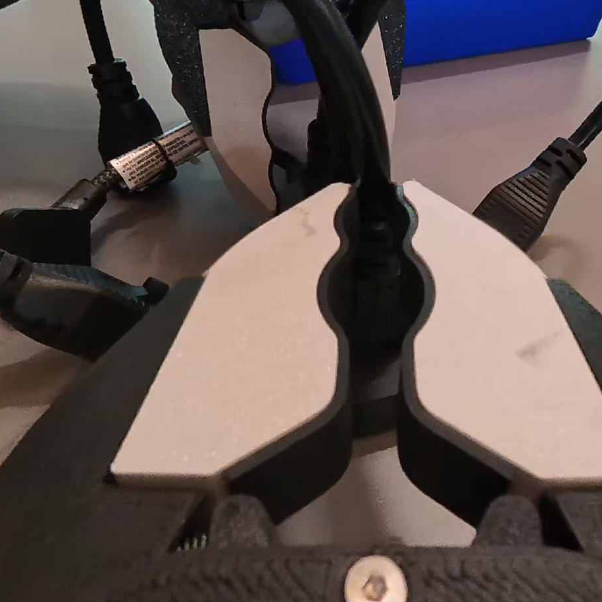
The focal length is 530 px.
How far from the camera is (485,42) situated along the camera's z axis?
14.10 inches

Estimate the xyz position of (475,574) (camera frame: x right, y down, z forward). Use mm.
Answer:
(18, 26, 54)

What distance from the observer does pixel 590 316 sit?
0.082 m

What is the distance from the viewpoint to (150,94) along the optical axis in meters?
0.353

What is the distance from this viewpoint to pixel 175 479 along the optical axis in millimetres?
70

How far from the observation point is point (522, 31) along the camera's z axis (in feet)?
1.179

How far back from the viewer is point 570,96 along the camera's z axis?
1.077 feet

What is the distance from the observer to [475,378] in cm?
7.6

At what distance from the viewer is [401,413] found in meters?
0.079

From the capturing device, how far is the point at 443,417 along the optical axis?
0.072m
